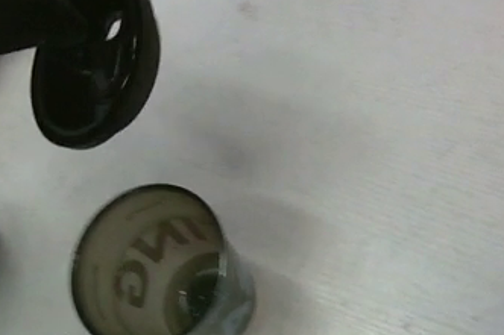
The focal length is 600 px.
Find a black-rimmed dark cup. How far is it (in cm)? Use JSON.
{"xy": [161, 281], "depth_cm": 37.9}
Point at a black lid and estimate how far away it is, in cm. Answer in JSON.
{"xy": [93, 85], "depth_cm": 29.2}
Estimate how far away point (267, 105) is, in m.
0.410
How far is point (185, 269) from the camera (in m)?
0.384
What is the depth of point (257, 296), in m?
0.373
